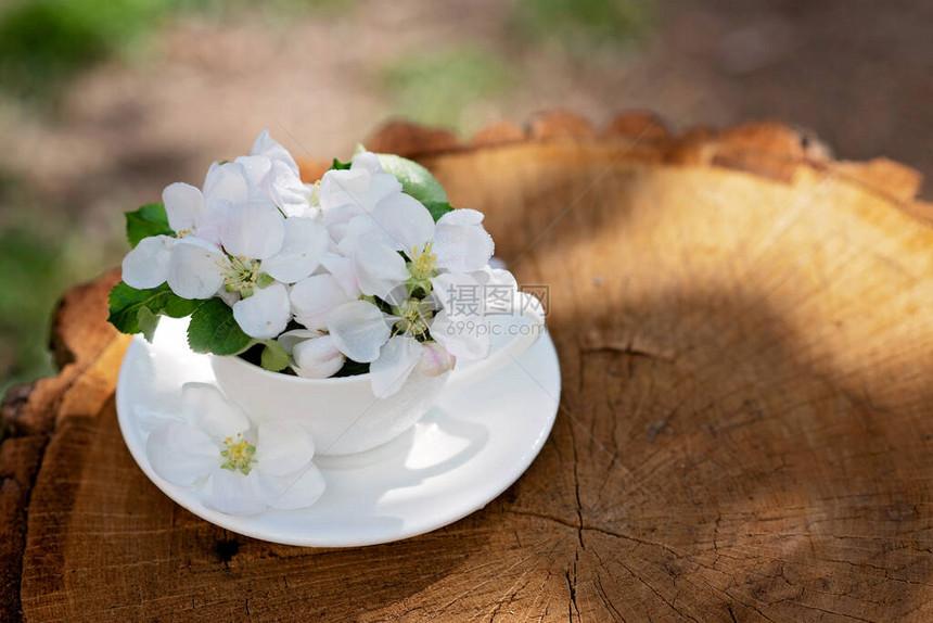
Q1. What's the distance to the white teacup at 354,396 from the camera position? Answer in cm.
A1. approx. 36.3 cm

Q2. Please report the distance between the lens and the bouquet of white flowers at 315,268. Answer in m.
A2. approx. 0.350 m

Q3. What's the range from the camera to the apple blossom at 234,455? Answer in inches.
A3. approx. 14.5 in

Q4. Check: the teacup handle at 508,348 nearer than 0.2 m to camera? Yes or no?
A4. no

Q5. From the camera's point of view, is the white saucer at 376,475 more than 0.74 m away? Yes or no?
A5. no

